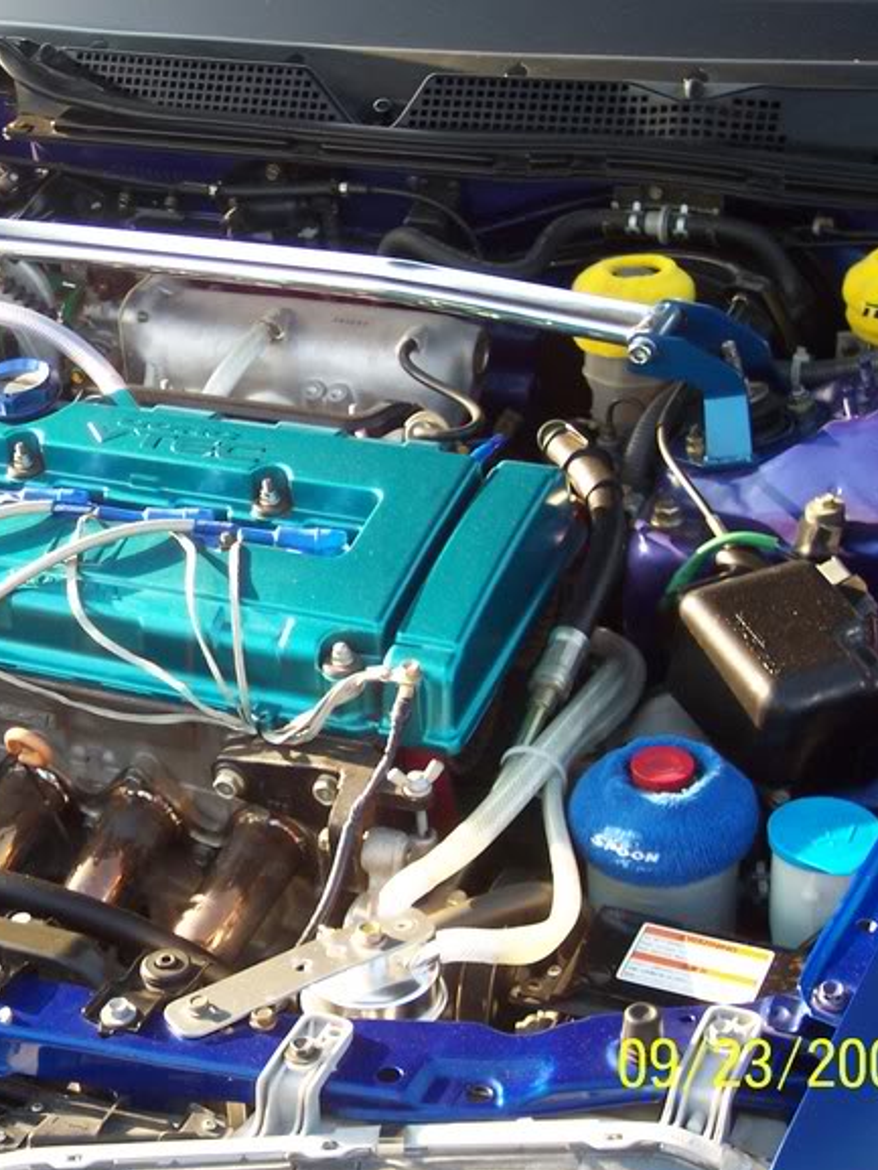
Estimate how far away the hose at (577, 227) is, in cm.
183.4
